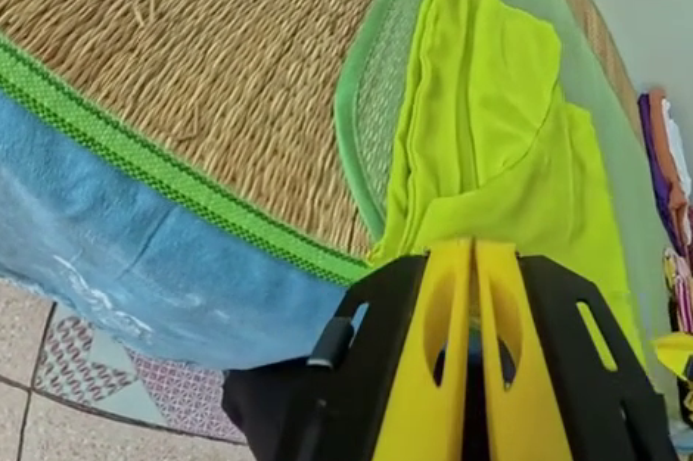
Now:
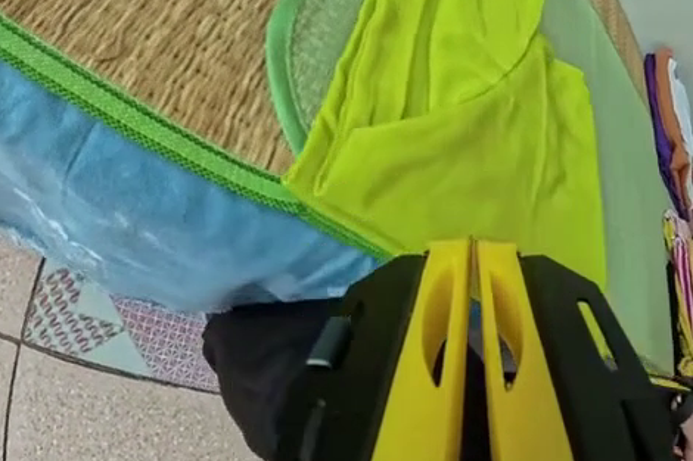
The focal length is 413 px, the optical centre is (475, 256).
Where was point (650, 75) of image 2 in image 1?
[645, 116]
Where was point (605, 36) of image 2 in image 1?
[604, 80]
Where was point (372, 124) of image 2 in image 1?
[438, 199]
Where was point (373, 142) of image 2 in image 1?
[441, 220]
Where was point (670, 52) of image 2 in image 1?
[663, 92]
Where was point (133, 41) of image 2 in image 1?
[209, 120]
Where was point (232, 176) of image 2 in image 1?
[317, 260]
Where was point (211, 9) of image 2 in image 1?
[281, 84]
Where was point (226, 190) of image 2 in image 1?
[307, 273]
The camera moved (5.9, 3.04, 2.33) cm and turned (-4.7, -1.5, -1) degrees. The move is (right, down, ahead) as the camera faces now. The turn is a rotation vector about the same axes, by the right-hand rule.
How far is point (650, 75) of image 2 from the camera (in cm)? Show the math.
Same point in image 1: (645, 116)
Lens distortion: too large to triangulate
Depth by eye ≈ 157.3 cm
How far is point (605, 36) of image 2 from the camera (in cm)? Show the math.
Same point in image 1: (604, 80)
Lens distortion: too large to triangulate
Depth by eye ≈ 112.1 cm
